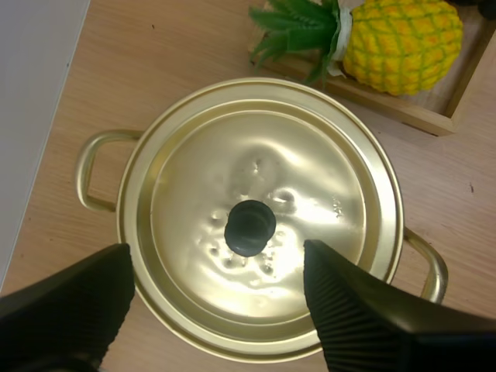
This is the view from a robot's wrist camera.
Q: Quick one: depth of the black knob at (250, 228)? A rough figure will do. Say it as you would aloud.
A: fifteen centimetres
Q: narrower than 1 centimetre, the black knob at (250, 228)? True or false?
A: false
